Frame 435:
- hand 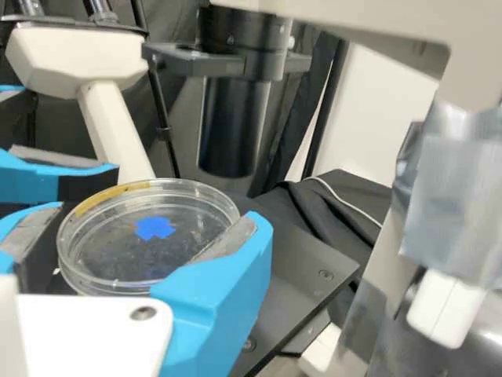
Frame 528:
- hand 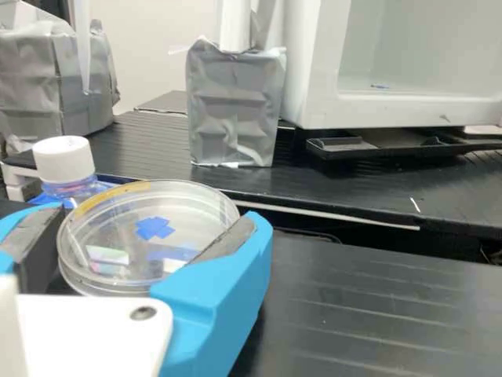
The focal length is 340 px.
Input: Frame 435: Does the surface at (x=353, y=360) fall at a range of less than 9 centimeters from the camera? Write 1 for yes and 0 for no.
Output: 0
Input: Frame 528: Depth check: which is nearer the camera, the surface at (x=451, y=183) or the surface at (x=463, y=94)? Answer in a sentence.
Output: Looking at the surface at (x=451, y=183) and the surface at (x=463, y=94), the camera sits closer to the surface at (x=451, y=183).
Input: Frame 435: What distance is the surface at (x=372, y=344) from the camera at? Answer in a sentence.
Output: The camera sees the surface at (x=372, y=344) at a depth of 18.7 centimeters.
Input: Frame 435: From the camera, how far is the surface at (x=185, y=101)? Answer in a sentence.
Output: Seen from the camera, the surface at (x=185, y=101) lies at a depth of 94.7 centimeters.
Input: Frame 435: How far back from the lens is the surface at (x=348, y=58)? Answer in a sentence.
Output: The surface at (x=348, y=58) sits 101.6 centimeters from the camera.
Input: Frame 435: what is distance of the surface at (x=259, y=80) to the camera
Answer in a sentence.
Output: Seen from the camera, the surface at (x=259, y=80) lies at a depth of 21.6 centimeters.
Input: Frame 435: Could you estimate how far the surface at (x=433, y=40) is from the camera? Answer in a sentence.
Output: The z-distance from the camera to the surface at (x=433, y=40) is 14.0 centimeters.
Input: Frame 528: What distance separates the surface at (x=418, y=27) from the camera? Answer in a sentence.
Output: From the lens, the surface at (x=418, y=27) is about 55.4 centimeters away.
